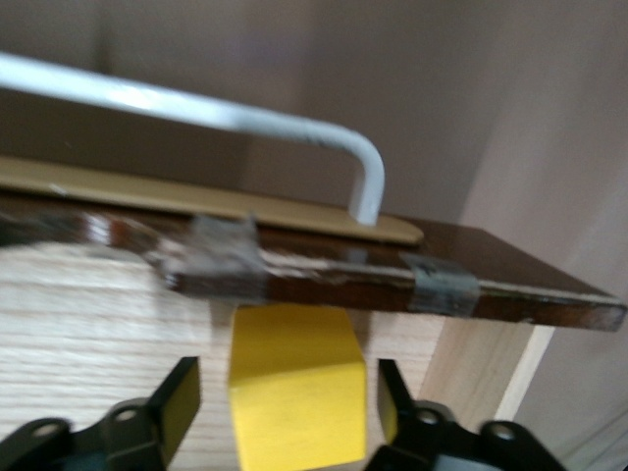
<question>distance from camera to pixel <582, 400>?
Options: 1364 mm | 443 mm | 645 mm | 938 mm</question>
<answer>443 mm</answer>
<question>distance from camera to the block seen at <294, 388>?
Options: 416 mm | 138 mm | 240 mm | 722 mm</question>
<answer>138 mm</answer>
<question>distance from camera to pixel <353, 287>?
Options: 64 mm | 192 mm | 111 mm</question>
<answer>111 mm</answer>
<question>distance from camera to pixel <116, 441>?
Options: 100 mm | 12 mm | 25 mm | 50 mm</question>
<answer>100 mm</answer>
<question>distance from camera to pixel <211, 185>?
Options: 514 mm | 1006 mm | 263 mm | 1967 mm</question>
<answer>263 mm</answer>
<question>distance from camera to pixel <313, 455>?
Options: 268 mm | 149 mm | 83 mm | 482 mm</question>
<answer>149 mm</answer>
